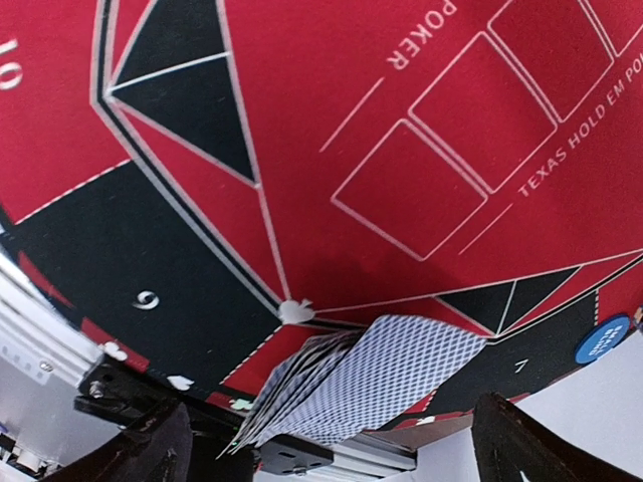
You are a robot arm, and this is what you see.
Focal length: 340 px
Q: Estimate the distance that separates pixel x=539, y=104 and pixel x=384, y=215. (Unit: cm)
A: 7 centimeters.
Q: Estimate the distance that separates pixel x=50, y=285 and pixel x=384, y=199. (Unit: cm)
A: 16 centimeters.
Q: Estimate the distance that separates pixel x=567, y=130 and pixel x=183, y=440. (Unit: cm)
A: 17 centimeters.
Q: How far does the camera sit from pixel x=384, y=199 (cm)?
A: 11 centimeters.
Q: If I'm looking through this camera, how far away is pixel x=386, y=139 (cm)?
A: 10 centimeters.
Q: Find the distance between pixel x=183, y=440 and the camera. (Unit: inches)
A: 3 inches.
